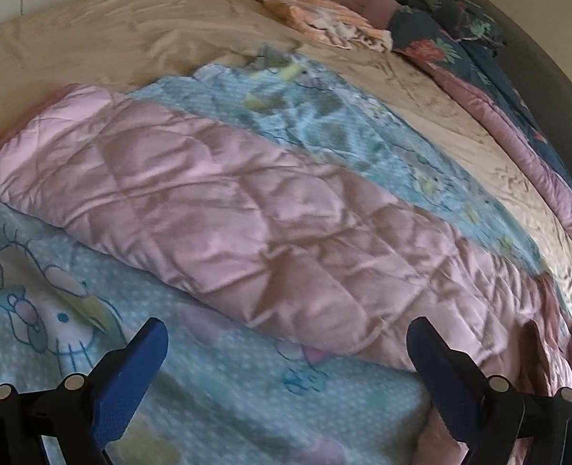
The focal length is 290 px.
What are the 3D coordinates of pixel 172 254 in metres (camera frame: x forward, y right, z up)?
(0.142, -0.058, -0.011)

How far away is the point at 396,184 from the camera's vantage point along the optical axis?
33.0cm

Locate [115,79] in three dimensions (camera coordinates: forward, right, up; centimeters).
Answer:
(25.1, -18.7, 17.0)

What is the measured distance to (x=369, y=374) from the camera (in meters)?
0.180

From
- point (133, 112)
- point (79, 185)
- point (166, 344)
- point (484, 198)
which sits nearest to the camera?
point (166, 344)

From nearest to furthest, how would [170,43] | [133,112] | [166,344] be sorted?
[166,344] → [133,112] → [170,43]

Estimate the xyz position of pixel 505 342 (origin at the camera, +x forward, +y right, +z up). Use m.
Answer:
(0.222, 0.224, -0.110)

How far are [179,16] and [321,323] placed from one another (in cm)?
56.7

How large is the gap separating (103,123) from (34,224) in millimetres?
91

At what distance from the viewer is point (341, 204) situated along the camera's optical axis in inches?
9.26

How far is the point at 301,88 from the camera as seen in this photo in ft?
1.158

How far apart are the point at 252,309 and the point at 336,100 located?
0.304 m

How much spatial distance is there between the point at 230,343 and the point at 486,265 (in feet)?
0.932

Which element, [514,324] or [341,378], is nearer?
[341,378]

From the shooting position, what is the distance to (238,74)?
1.069 ft

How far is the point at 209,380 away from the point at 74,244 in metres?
0.115

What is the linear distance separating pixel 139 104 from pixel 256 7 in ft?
2.063

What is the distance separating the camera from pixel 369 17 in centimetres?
97.5

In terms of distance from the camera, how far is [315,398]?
0.508 ft

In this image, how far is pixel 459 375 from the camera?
68 millimetres

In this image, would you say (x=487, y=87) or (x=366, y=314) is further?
(x=487, y=87)

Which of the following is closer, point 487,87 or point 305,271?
point 305,271

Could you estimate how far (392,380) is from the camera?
18.4 centimetres
